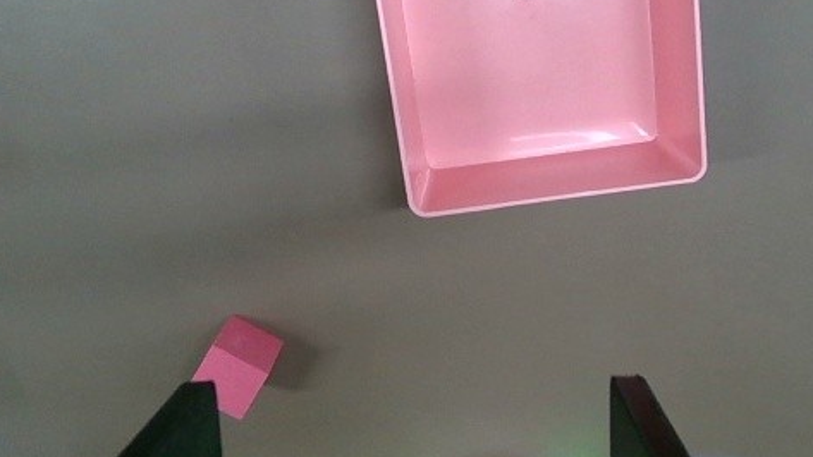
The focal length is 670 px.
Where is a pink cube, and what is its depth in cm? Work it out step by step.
Position in the image: (239, 361)
Endpoints: (208, 350), (263, 382)
Apparent span = √((263 - 208)² + (382 - 350)²) = 64 px
Real span ≈ 5.9 cm
Depth = focal length · real span / apparent span = 670 · 5.9 / 64 = 61.8 cm
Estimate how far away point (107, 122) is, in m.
0.619
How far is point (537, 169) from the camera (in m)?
0.596
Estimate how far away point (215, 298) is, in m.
0.665
